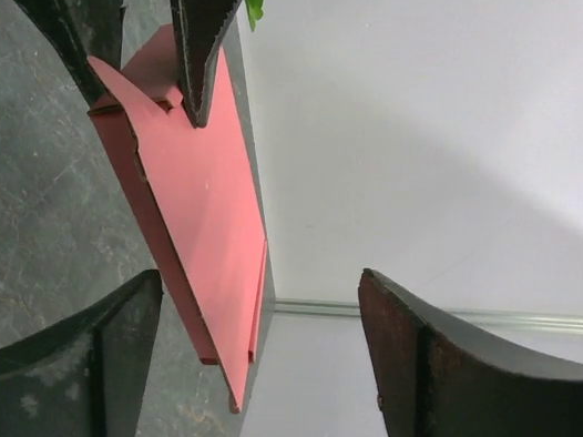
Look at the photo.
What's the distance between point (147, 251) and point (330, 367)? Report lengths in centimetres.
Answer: 56.4 centimetres
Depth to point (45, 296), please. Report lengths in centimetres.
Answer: 27.1 centimetres
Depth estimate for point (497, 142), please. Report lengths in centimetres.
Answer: 71.6 centimetres
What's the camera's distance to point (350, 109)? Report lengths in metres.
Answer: 0.729 metres
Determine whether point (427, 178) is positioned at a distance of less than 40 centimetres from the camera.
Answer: no
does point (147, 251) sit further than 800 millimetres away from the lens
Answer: no
